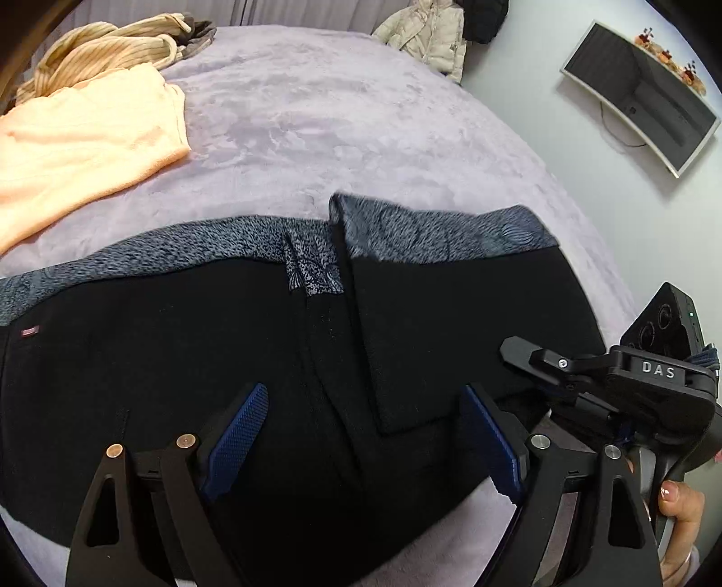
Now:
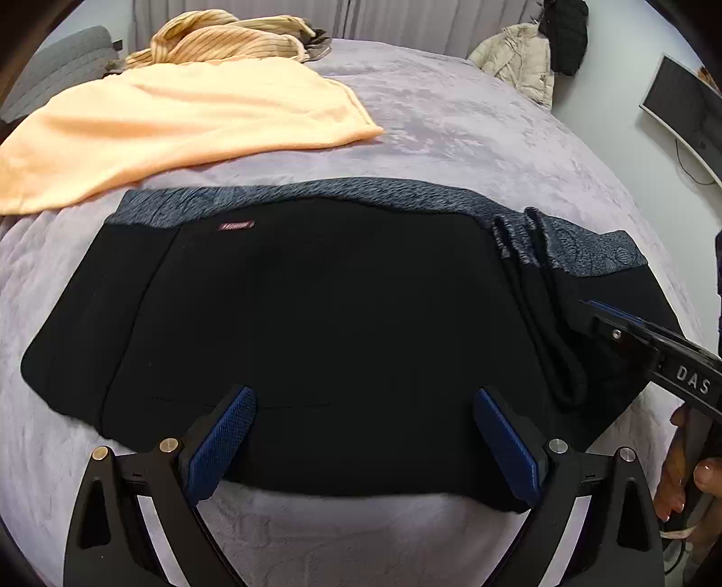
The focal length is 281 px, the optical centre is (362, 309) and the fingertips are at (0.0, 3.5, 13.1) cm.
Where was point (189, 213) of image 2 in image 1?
[15, 309]
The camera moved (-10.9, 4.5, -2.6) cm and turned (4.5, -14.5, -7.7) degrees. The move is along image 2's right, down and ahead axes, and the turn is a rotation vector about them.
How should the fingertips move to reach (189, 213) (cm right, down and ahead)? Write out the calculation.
Match in image 1: (15, 309)
Lens distortion: too large to triangulate
Depth ≈ 17.1 cm
Right of the camera ≈ -12.9 cm
Down from the camera ≈ -7.1 cm
Offset = (right, down, depth) - fingertips = (-12.9, -7.1, 17.1) - (0.0, 3.5, 13.1) = (-12.9, -10.6, 4.0) cm
If I closed now, would that point be between the fingertips? no
